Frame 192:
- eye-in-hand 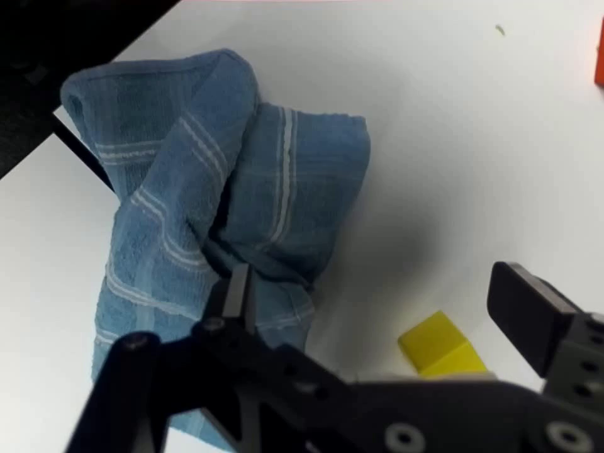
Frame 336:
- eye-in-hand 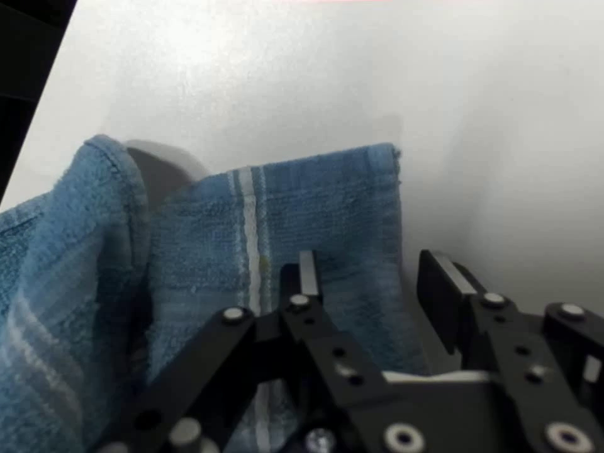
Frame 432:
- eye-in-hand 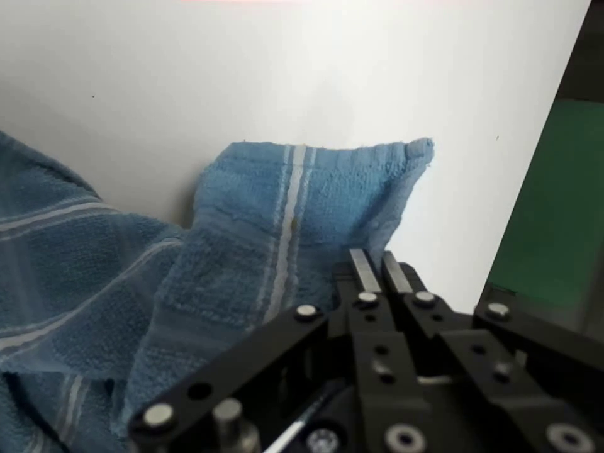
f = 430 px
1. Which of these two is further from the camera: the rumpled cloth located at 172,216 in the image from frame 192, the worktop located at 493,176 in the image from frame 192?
the worktop
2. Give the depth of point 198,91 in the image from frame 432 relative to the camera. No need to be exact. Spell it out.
eleven inches
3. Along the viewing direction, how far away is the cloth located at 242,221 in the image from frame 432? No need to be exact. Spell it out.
seven inches
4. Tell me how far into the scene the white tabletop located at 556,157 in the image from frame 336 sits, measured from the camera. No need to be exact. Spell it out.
six inches
